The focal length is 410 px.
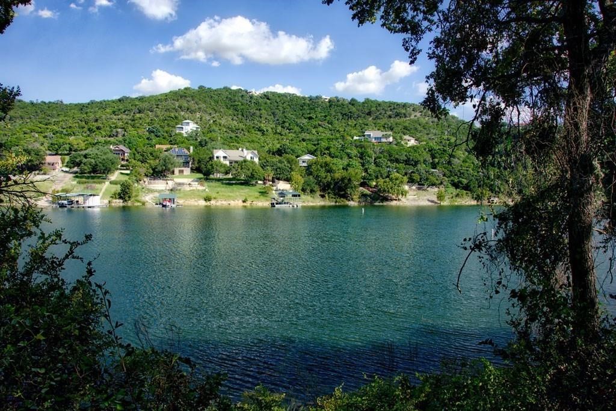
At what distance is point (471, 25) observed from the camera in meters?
6.28

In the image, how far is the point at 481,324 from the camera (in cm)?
1803

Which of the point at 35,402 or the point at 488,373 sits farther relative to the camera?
the point at 488,373

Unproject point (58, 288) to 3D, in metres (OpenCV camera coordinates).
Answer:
(-3.94, 1.31, 6.52)

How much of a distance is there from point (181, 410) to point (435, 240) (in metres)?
39.4

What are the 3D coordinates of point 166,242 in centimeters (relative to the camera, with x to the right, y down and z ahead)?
(-1362, 360, 3984)

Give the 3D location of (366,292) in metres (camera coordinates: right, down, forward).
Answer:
(3.29, 4.92, 23.42)

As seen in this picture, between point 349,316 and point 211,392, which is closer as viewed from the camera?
point 211,392

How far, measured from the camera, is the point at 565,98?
19.5 feet

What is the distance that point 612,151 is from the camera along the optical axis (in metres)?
5.64

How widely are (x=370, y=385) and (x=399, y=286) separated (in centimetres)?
1593

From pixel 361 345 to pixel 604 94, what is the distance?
12544 millimetres

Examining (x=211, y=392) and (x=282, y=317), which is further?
(x=282, y=317)

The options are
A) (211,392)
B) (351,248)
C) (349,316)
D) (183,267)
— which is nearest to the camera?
(211,392)

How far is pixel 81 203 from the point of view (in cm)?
7631

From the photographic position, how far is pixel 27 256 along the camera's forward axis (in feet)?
26.4

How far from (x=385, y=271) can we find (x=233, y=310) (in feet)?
39.6

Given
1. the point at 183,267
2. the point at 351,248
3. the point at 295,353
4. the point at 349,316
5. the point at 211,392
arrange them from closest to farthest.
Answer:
the point at 211,392 < the point at 295,353 < the point at 349,316 < the point at 183,267 < the point at 351,248

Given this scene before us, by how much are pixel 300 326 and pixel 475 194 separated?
40.6ft

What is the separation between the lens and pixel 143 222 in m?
54.1

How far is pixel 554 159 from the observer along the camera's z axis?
6.02m

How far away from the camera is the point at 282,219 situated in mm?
61062

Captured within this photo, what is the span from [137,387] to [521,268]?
5736mm
